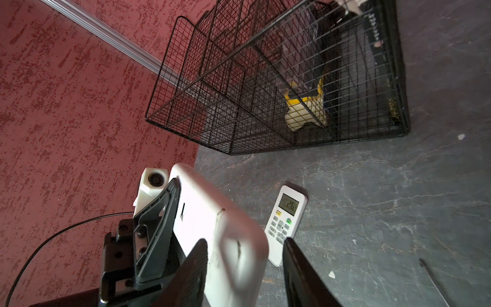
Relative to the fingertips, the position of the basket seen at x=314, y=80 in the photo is higher.
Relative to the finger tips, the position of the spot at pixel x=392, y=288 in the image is lower.
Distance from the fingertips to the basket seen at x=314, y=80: 276 mm.
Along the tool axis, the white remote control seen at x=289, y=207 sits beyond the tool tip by 183 mm.
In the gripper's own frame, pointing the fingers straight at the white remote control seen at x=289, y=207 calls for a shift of 91 mm right and 152 mm down.
